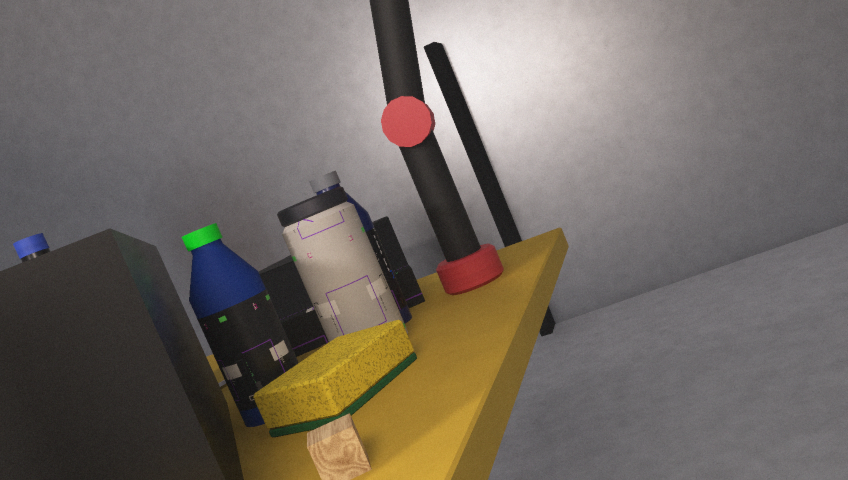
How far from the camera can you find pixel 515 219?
3345 millimetres

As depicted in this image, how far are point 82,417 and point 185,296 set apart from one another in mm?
3559

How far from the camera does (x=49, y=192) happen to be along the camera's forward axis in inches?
148.53

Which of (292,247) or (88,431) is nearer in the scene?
(88,431)

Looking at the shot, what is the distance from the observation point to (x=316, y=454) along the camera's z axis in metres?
0.399

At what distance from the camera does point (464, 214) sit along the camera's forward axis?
0.801 meters

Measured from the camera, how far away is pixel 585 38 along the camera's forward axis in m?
3.153

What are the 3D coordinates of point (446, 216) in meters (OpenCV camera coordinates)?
(0.024, -0.025, 0.792)

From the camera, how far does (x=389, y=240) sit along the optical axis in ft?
8.183

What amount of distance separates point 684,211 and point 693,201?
5.6cm

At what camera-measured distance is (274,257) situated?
3600mm

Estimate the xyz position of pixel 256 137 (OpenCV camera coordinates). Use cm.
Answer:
(-79.3, -48.5, 351.0)

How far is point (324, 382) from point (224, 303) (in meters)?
0.129

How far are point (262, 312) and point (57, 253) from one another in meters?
0.275

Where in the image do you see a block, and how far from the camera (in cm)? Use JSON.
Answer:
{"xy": [338, 450], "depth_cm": 40.1}

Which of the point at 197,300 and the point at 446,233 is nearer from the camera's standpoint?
the point at 197,300

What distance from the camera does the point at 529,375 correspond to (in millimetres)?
2848

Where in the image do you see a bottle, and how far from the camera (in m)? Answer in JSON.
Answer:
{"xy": [236, 320], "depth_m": 0.588}

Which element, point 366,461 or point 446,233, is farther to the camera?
point 446,233
